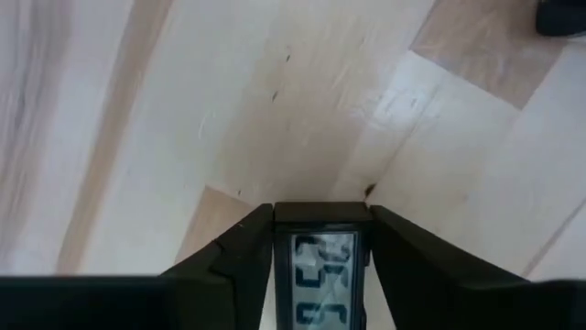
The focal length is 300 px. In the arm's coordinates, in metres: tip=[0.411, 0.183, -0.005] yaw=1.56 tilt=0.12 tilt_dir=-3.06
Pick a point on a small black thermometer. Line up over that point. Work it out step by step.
Small black thermometer: at (322, 251)
Spot straight below the gripper: (322, 217)
Error right in the picture ~ -0.001 m
Error up in the picture ~ -0.005 m
Picture right, in the arm's axes = (cos(yaw), sin(yaw)) = (cos(1.56), sin(1.56)) = (0.011, 1.000)
Picture up, in the arm's axes = (-sin(yaw), cos(yaw)) = (-1.000, 0.011)
Move = error right * picture right + error up * picture up = -0.001 * (0.011, 1.000) + (-0.005) * (-1.000, 0.011) = (0.005, -0.001) m
New position = tip + move = (0.411, 0.183) + (0.005, -0.001) = (0.416, 0.182) m
Distance to move = sqrt(0.005**2 + (-0.001)**2) = 0.005 m
Already lined up (within 0.02 m)? 0.005 < 0.02, so yes
